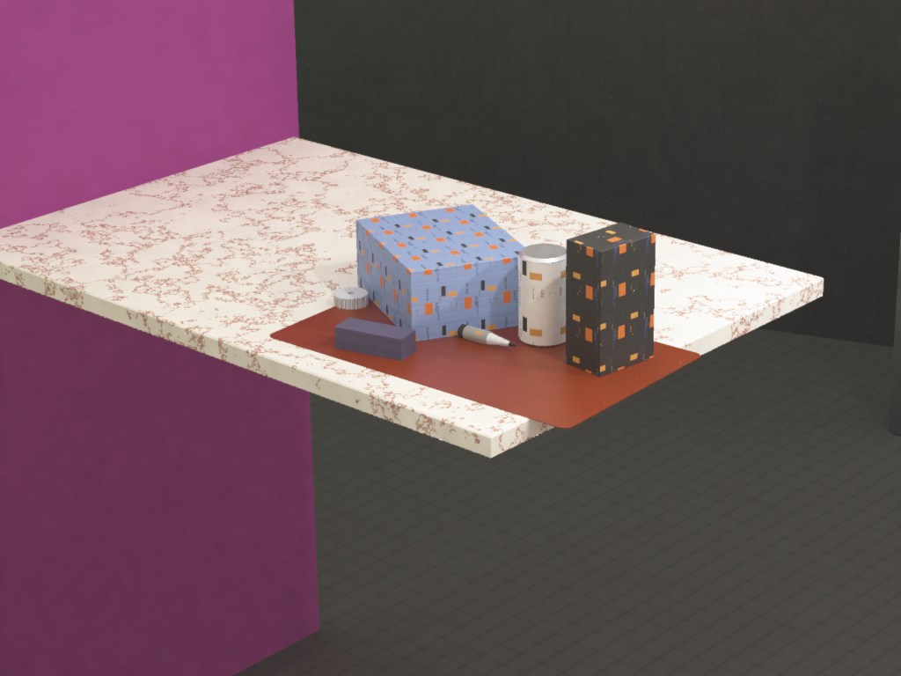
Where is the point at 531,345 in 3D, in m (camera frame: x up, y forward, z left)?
(-0.010, 2.917, -0.104)

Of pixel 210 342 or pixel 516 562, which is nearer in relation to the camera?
pixel 210 342

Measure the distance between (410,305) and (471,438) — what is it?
0.966ft

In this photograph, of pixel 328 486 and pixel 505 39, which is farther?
pixel 505 39

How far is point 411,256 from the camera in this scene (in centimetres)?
295.6

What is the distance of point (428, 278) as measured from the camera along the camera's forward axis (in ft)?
9.56

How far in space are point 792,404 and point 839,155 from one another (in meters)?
0.62

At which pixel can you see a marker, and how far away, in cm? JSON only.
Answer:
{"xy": [481, 336], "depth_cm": 292.1}

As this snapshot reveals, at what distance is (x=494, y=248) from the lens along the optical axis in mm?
2979

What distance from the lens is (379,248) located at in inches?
118.60

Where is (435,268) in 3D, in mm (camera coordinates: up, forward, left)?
(89, 2913, 20)

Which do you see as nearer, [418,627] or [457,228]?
[457,228]

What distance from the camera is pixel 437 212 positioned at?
3.12 metres

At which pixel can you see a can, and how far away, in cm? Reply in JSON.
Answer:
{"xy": [542, 295], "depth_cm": 288.4}

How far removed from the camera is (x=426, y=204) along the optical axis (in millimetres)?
3460

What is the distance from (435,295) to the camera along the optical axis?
292.7cm

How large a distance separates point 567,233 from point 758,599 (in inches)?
46.82

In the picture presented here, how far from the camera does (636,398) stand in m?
5.12

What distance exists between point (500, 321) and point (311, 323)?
0.25 metres
